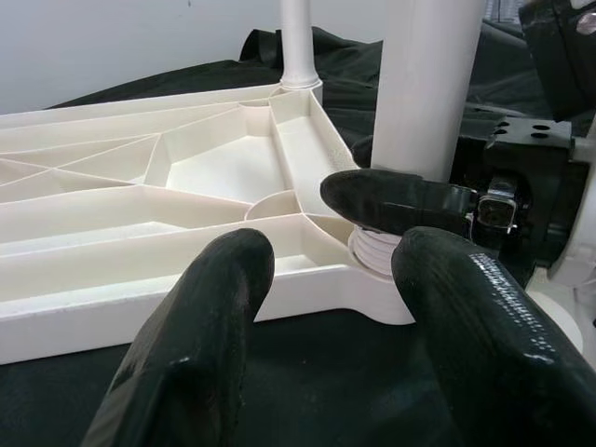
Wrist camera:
**Question:** Please report the distance between the lens and the corner socket @ (x=377, y=251).
**Answer:** 18.3 centimeters

**Question:** Estimate the distance between the camera and pixel (x=135, y=147).
**Answer:** 32.6 centimeters

**Question:** Give an estimate of the distance between pixel (x=31, y=385) and the corner socket @ (x=377, y=251).
**Answer:** 18.5 centimeters

**Question:** Report the point-to-point distance between pixel (x=37, y=214) and pixel (x=195, y=69).
**Answer:** 39.8 centimeters

**Question:** How far off is pixel (x=31, y=385) from whoever took this picture?
**Answer:** 18.8 centimeters

